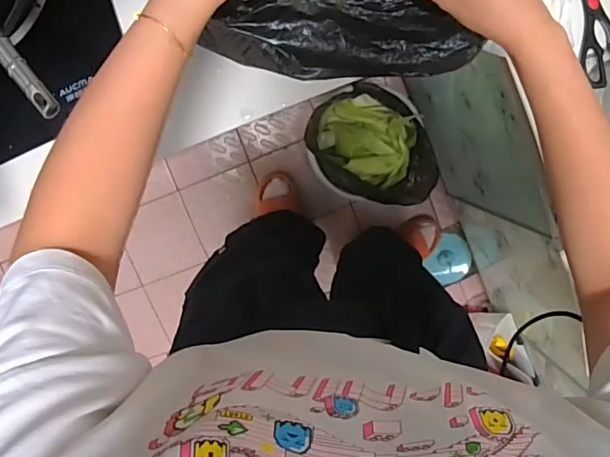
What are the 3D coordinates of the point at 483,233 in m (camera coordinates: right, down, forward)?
(0.459, 0.023, 1.323)

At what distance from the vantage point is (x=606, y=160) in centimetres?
34.2

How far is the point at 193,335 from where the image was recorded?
0.569 meters

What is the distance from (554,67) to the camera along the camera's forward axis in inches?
13.42

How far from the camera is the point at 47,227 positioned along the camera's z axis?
1.051 feet

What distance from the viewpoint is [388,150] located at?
1092 mm

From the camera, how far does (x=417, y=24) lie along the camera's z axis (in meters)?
0.426

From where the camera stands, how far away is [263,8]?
1.394ft

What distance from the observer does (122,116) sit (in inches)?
12.91

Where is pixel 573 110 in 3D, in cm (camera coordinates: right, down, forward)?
(19.7, -8.1, 34.6)

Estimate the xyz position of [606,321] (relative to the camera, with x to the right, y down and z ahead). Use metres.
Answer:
(0.210, 0.074, 0.330)

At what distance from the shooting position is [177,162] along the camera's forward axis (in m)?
1.340

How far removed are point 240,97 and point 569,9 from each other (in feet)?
1.389
